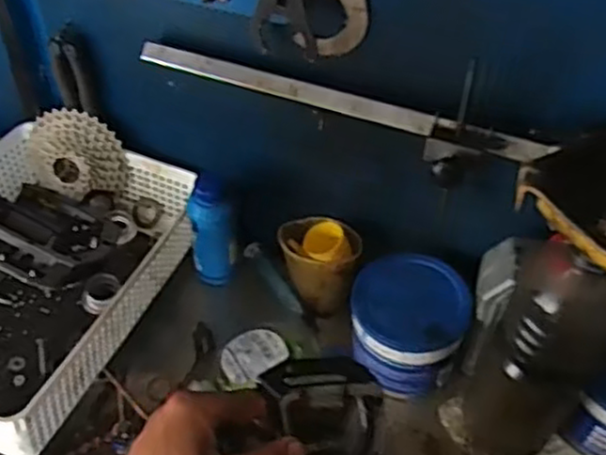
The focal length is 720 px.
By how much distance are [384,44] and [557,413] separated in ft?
1.092

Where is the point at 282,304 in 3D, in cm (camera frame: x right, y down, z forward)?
(-2.3, 8.0, 76.2)

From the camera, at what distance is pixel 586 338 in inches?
20.36

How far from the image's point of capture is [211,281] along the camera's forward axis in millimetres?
797

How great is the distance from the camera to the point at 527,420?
0.639 meters

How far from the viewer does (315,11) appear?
57.5 cm

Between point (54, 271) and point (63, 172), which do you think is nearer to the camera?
point (54, 271)

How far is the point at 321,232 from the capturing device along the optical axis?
2.314 feet

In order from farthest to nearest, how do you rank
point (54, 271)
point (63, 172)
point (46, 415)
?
point (63, 172)
point (46, 415)
point (54, 271)

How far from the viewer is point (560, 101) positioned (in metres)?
0.546

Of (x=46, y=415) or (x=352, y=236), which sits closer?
(x=46, y=415)

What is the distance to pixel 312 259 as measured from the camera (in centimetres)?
70.7

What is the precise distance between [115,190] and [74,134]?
0.078m

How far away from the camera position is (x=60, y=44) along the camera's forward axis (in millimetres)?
700

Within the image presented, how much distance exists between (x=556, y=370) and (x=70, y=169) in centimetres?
52.4

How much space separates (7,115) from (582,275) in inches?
26.12

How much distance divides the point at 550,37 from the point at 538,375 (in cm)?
24.8

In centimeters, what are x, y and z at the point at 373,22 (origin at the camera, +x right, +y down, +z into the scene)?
(5.5, -16.3, 56.6)

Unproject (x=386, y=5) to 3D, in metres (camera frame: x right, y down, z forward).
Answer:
(0.064, -0.173, 0.554)

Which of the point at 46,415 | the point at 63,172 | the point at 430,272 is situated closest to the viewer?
the point at 46,415

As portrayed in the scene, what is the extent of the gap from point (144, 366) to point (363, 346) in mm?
231

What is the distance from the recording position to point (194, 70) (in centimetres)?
63.7
